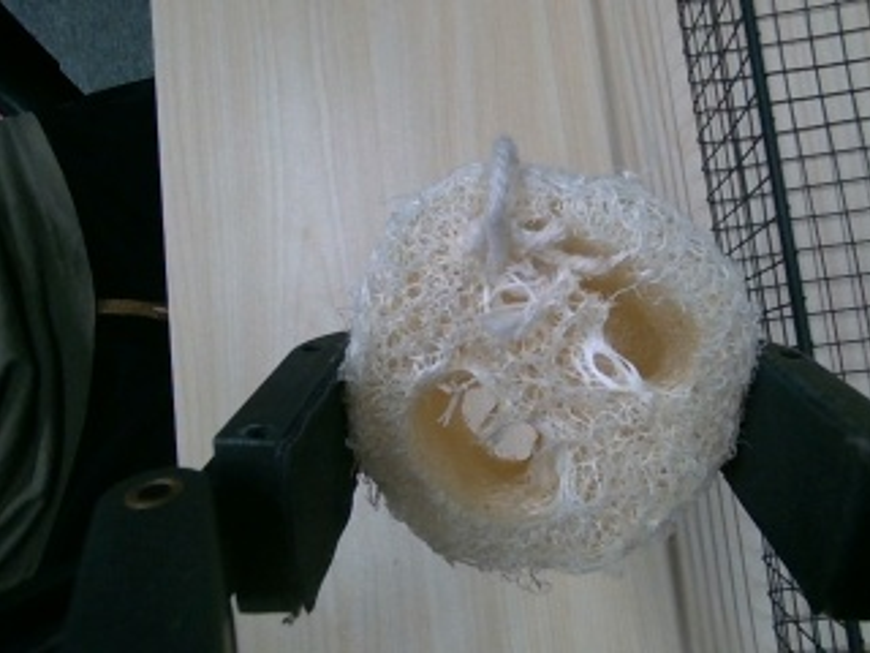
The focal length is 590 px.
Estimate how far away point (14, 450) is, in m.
0.329
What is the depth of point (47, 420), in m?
0.343
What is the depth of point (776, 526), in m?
0.079
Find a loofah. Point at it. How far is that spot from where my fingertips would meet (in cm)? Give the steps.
Where the fingertips would meet: at (529, 360), depth ≈ 11.2 cm
Loofah: at (550, 363), depth ≈ 7.1 cm
Forward = object depth - fingertip depth = 7.1 - 11.2 = -4.1 cm
Right of the fingertips ≈ -0.1 cm
Down from the fingertips ≈ -0.2 cm
Total distance = √(forward² + right² + down²) = √((-4.1)² + (-0.1)² + (-0.2)²) = 4.1 cm
